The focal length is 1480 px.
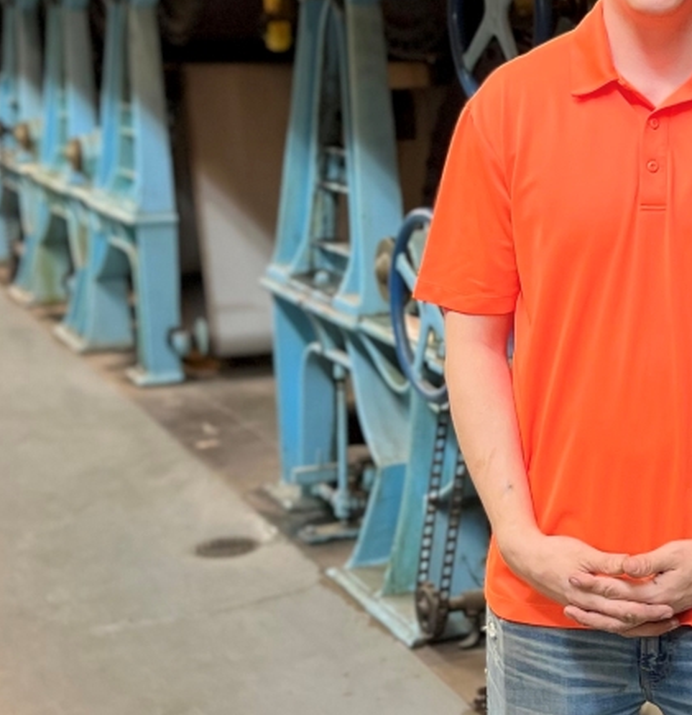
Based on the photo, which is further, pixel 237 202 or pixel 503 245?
pixel 237 202

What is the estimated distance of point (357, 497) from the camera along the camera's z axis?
460cm

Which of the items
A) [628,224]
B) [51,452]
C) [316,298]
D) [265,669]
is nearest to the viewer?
[628,224]

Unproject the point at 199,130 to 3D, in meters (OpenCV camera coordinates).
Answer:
(-0.67, -1.05, 6.88)

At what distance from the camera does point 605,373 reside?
1.59 m

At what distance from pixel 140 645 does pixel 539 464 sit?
2418 mm

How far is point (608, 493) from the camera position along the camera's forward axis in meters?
1.61

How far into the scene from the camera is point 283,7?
550 cm

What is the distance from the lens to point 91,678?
3722 mm

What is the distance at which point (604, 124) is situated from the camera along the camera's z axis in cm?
157

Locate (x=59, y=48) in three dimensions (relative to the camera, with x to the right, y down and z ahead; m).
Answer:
(-1.46, -1.59, 7.68)

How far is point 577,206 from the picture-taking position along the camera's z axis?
157 cm

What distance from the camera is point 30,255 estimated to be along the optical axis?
325 inches

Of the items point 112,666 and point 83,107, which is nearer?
point 112,666

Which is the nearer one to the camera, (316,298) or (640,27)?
(640,27)

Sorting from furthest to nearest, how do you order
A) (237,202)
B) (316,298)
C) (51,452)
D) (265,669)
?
1. (237,202)
2. (51,452)
3. (316,298)
4. (265,669)

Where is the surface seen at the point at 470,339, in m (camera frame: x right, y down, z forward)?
(0.14, -0.02, 1.68)

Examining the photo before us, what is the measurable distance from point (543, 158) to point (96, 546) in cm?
327

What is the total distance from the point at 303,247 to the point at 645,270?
306 cm

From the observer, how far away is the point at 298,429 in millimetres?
4792

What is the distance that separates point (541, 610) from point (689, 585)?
0.63 feet

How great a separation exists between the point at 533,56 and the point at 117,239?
514cm

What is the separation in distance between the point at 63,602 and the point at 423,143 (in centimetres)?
199
